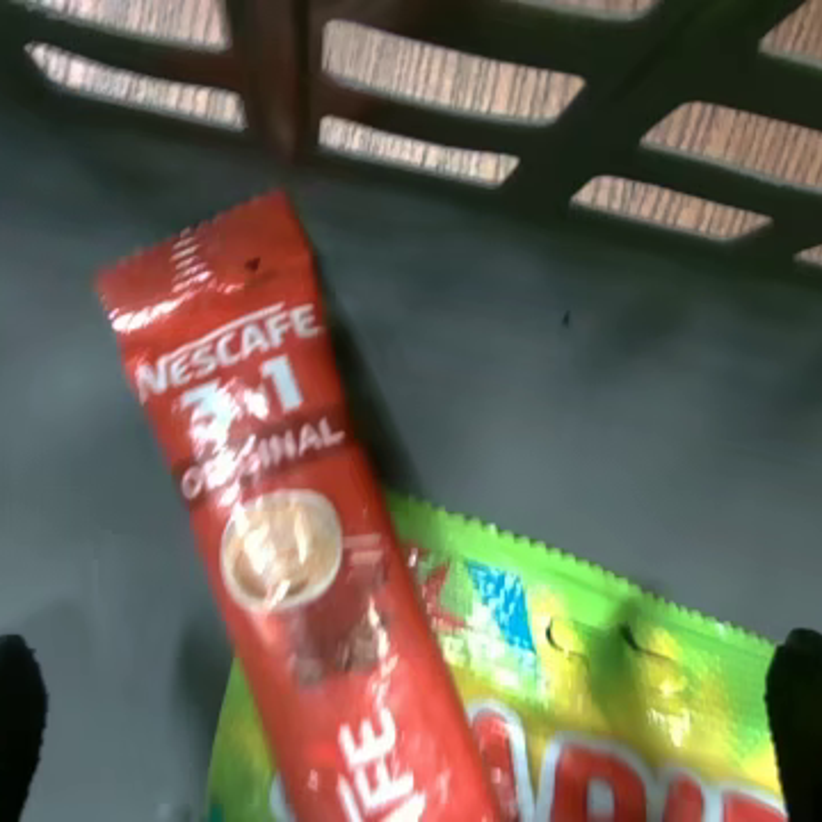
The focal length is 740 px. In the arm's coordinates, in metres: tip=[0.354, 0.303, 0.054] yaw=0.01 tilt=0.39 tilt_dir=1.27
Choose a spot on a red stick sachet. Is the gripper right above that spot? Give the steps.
Red stick sachet: pixel (213, 300)
Going straight down, the gripper lands at: (393, 635)
Offset right in the picture: about -0.028 m
Offset up in the picture: about 0.048 m
Picture right, in the arm's axes = (cos(yaw), sin(yaw)) = (cos(0.01), sin(0.01)) = (1.000, 0.010)
Picture up, in the arm's axes = (-sin(yaw), cos(yaw)) = (-0.010, 1.000)
Move = offset right * picture right + offset up * picture up = -0.028 * (1.000, 0.010) + 0.048 * (-0.010, 1.000) = (-0.028, 0.048) m
Target = tip + move = (0.354, 0.303) + (-0.028, 0.048) = (0.326, 0.351) m
Distance to move = sqrt((-0.028)^2 + 0.048^2) = 0.056 m
Lined up (within 0.02 m)? 0.056 >= 0.02, so no
